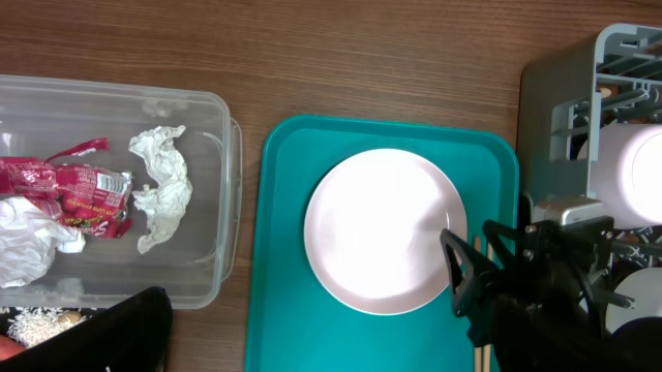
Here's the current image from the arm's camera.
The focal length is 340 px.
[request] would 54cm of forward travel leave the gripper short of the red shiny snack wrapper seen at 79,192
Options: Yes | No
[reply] No
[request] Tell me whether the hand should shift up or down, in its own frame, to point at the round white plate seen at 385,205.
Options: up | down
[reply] down
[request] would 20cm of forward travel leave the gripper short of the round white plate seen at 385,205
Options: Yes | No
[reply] Yes
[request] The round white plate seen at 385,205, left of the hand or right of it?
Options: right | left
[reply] right
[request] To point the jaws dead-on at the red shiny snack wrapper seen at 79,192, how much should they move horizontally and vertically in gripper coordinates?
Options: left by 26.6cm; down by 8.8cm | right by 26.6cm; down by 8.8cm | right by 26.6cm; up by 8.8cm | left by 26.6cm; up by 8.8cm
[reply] left by 26.6cm; down by 8.8cm
